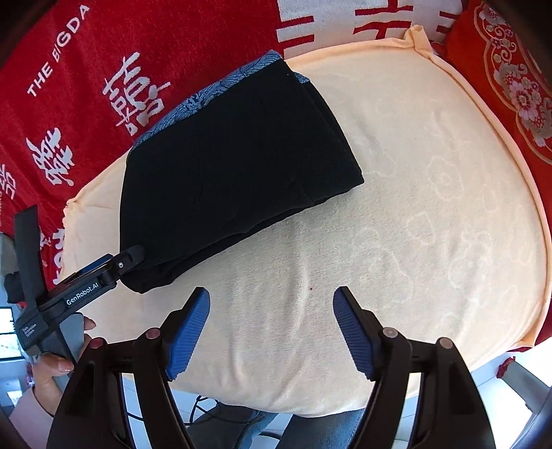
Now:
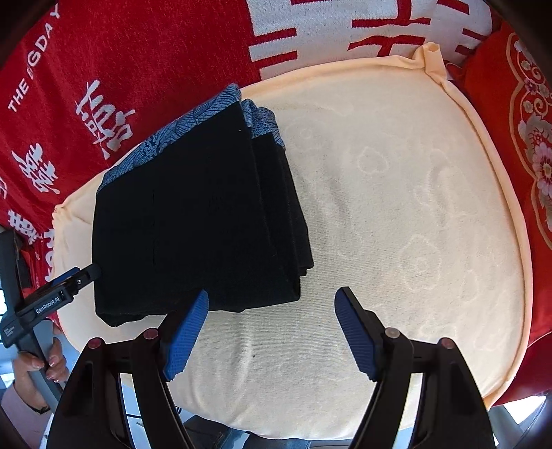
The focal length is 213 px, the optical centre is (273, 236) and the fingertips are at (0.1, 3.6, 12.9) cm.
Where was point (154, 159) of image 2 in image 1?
[198, 111]
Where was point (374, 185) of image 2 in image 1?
[393, 123]
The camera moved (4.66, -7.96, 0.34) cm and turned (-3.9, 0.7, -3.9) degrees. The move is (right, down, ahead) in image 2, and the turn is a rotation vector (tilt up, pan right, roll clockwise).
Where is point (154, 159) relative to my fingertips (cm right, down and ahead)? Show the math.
Match in image 1: (198, 111)
Lens distortion: too large to triangulate
Depth ≈ 18.2 cm
Right of the camera ≈ -12.1 cm
Down from the camera ≈ -7.9 cm
Offset = (right, down, depth) − fingertips = (-12.1, -7.9, 18.2) − (0.1, 3.6, 12.9) = (-12.2, -11.5, 5.3) cm
Is that point where the fingertips would close? no
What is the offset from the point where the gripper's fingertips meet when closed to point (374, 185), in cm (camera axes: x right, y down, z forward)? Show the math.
Match in image 1: (393, 123)
Lens distortion: too large to triangulate
Depth ≈ 16.8 cm
Right of the camera ≈ 8.9 cm
Down from the camera ≈ -4.5 cm
Offset = (right, down, depth) − fingertips = (8.9, -4.5, 16.8) − (0.1, 3.6, 12.9) = (8.8, -8.1, 3.9) cm
Is that point where the fingertips would close? no
